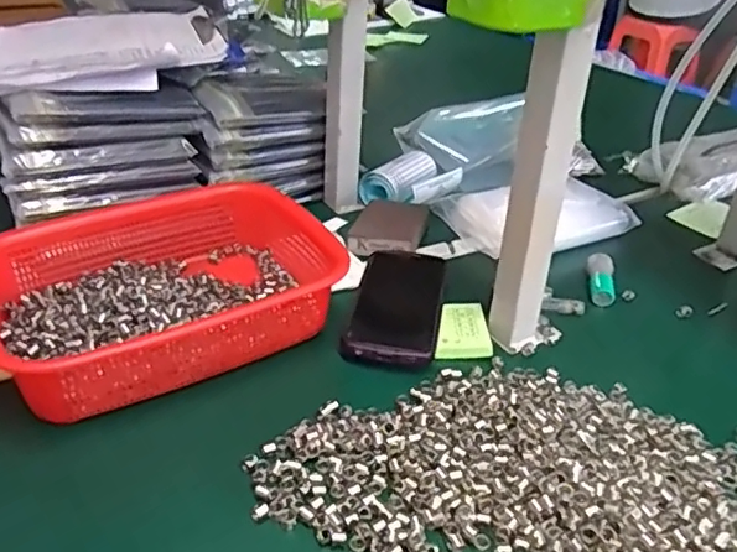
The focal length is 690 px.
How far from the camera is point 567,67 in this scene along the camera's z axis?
19.21 inches

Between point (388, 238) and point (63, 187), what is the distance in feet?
1.116

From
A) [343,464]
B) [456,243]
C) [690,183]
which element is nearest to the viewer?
[343,464]

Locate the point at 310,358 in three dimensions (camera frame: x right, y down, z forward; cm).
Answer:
(-5.0, 7.0, 59.5)

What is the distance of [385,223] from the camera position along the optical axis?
75.8cm

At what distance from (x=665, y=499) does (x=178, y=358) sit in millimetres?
349

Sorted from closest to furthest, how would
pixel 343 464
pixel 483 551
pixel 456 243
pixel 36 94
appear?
pixel 483 551 < pixel 343 464 < pixel 36 94 < pixel 456 243

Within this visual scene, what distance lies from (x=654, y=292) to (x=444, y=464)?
371mm

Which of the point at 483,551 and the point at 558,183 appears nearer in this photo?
the point at 483,551

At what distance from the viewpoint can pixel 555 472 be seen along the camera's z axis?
0.470m

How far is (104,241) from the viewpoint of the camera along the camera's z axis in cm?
65.4

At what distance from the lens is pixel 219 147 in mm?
743

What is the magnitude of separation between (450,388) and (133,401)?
0.805 feet

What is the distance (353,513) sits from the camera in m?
0.453

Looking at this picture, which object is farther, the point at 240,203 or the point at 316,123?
the point at 316,123

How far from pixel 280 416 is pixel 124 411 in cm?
12.0

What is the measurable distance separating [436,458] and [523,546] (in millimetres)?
79

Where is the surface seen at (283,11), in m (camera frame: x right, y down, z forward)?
(-0.081, -0.250, 0.644)

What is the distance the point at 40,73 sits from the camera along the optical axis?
691 mm

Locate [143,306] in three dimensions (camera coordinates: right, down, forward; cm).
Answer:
(-18.8, 2.5, 57.4)

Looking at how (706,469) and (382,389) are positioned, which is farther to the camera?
(382,389)

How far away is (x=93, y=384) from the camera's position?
0.491 meters

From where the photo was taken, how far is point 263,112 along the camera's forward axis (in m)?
0.765
